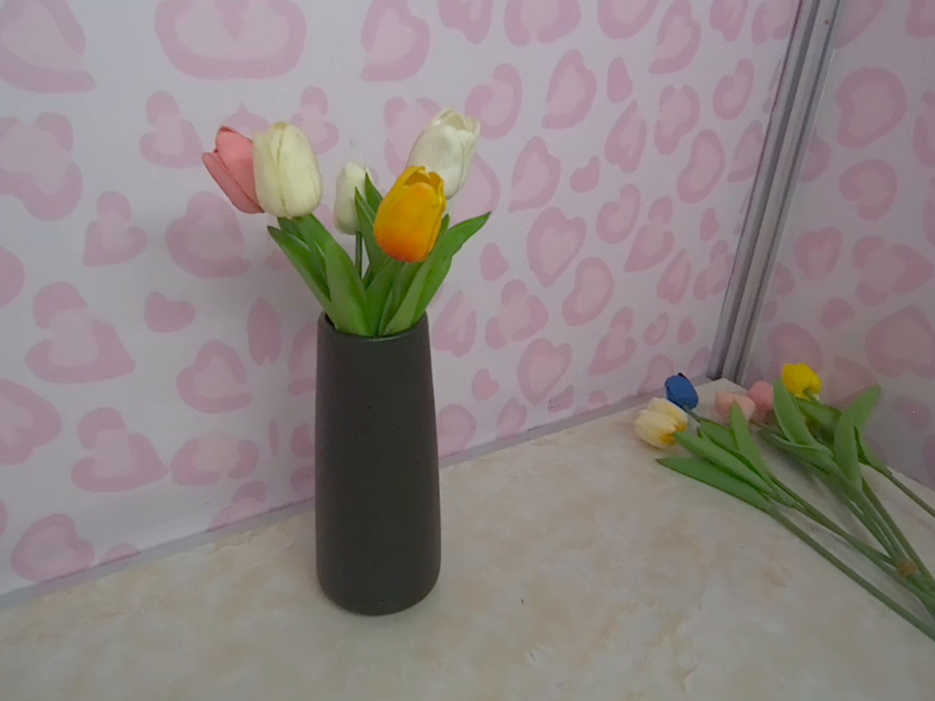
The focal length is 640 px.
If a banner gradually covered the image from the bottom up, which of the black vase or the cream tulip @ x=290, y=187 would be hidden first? the black vase
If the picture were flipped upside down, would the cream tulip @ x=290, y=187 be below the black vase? yes
